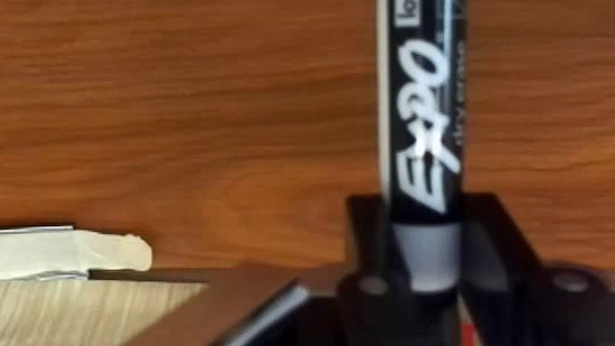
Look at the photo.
dist the point at (592, 208) to the pen at (427, 47)	182 millimetres
dist the point at (126, 318) to the point at (258, 312)	222 millimetres
dist the point at (278, 13) to the point at (84, 307)	147 millimetres
dist the point at (215, 245) to the point at (117, 166)	51 millimetres
more distant: the point at (84, 307) or the pen at (427, 47)	The point at (84, 307)
the point at (117, 166) depth from viewpoint	299 millimetres
